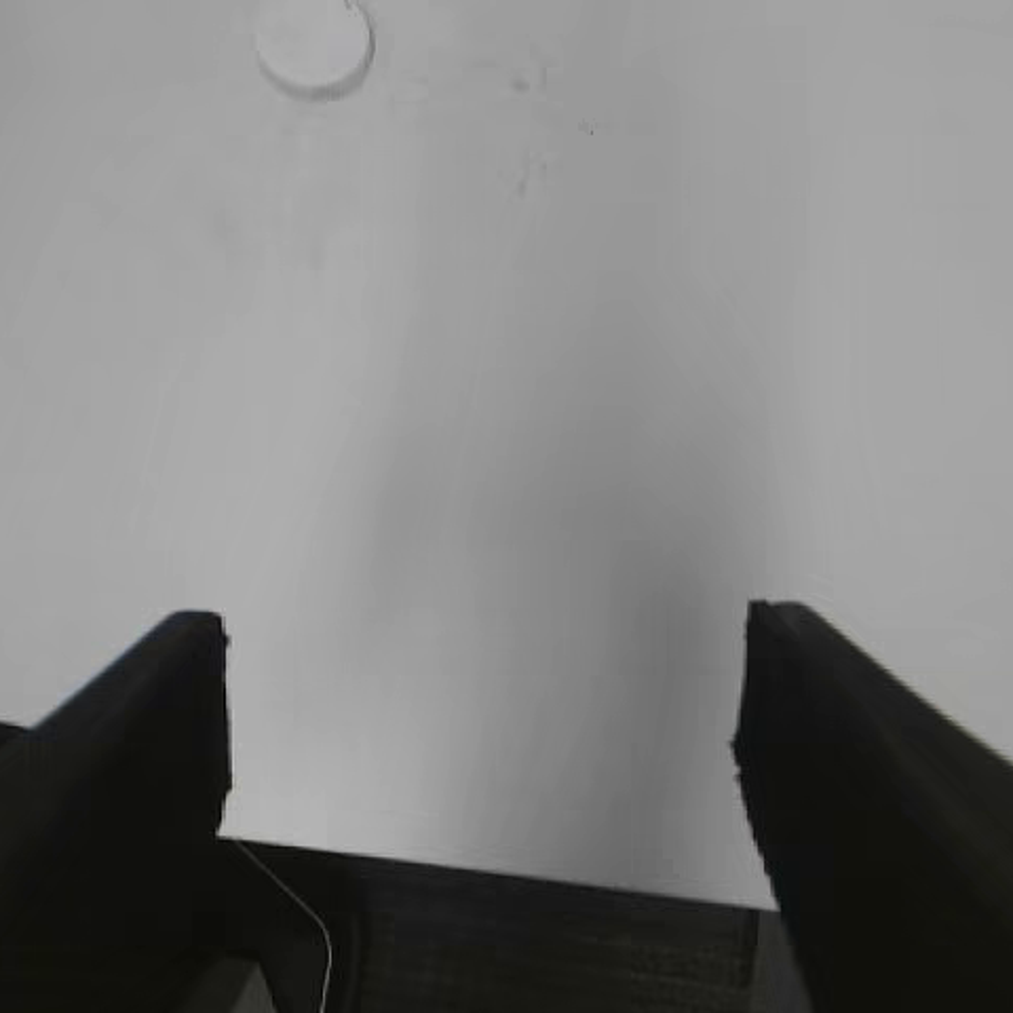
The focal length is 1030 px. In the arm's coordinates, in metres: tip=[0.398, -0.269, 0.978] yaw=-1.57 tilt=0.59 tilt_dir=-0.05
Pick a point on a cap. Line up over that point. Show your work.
Cap: pixel (315, 43)
Where the gripper would land: (459, 653)
Offset right in the picture ≈ -0.048 m
Offset up in the picture ≈ 0.207 m
Picture right, in the arm's axes = (cos(yaw), sin(yaw)) = (cos(-1.57), sin(-1.57)) = (0.001, -1.000)
Picture up, in the arm's axes = (-sin(yaw), cos(yaw)) = (1.000, 0.001)
Move = offset right × picture right + offset up × picture up = -0.048 × (0.001, -1.000) + 0.207 × (1.000, 0.001) = (0.207, 0.048) m
Goal = tip + move = (0.398, -0.269) + (0.207, 0.048) = (0.605, -0.221) m
Distance to move = √(0.207² + 0.048²) = 0.212 m
Lined up before moving (within 0.02 m)? 0.212 ≥ 0.02, so no
